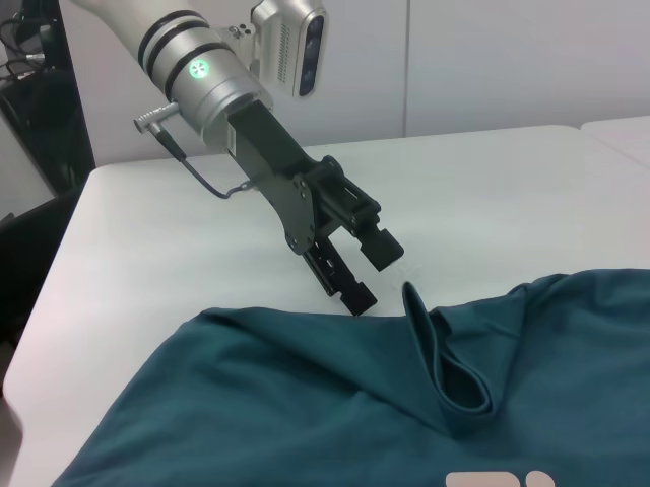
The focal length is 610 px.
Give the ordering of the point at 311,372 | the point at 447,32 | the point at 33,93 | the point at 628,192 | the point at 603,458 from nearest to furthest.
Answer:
the point at 603,458
the point at 311,372
the point at 628,192
the point at 447,32
the point at 33,93

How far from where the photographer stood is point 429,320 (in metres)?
0.38

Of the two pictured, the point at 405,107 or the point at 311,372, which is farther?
the point at 405,107

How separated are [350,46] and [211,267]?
400mm

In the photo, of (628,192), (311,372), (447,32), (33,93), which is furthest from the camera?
(33,93)

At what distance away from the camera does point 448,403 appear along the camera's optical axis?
1.069 ft

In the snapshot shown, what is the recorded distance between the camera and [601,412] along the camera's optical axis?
1.064 feet

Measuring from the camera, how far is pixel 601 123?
2.585ft

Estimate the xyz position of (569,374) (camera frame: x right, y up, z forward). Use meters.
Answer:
(0.132, -0.072, 0.344)

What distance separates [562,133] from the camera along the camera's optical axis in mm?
760

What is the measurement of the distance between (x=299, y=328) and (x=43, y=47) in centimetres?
129.2

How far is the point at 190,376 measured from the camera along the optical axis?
34.2 centimetres

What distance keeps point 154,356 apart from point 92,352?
3.12 inches

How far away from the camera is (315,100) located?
0.79m

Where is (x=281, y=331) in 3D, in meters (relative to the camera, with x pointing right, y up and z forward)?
(-0.029, -0.051, 0.367)

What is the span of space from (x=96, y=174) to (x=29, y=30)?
37.19 inches

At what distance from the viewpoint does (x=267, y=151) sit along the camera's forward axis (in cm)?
39.1

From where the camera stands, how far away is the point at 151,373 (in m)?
0.34

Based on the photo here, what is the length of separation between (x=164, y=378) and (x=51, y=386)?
0.286 ft

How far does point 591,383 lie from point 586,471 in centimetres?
6.1

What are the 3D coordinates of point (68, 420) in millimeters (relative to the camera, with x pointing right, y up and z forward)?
(-147, -98, 348)

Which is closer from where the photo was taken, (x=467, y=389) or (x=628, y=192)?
(x=467, y=389)

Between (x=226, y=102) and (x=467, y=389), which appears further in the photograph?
(x=226, y=102)
